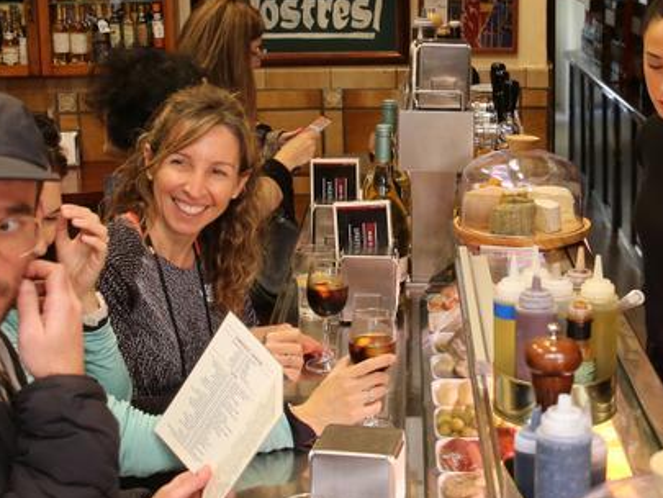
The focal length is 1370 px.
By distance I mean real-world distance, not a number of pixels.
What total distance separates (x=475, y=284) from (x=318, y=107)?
3.65 metres

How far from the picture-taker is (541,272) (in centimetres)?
258

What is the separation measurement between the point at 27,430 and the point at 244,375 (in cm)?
46

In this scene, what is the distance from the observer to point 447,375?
9.25ft

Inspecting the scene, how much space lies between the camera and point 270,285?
3.76m

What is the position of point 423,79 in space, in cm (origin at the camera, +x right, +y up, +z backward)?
(31, 58, -463)

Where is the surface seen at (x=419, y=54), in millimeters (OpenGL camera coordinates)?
(306, 670, -4696)

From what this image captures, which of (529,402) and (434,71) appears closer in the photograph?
(529,402)

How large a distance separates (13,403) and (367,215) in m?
1.75

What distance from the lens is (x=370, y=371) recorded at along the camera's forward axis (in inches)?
104

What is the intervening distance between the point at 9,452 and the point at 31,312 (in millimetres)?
210

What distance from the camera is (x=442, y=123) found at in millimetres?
3705

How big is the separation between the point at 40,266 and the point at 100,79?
86.5 inches

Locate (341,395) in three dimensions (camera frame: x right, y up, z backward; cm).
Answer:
(2, -27, -260)

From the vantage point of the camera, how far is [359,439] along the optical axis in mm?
2160

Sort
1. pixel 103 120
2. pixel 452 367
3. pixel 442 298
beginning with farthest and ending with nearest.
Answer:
1. pixel 103 120
2. pixel 442 298
3. pixel 452 367

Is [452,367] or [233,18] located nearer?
[452,367]

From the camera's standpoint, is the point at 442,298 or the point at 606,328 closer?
the point at 606,328

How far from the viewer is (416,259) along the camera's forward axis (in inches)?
147

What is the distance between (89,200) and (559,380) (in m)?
4.55

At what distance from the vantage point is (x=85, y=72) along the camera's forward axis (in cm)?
653

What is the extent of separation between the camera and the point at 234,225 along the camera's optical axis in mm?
3081

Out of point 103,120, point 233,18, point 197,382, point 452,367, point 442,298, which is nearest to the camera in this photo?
point 197,382
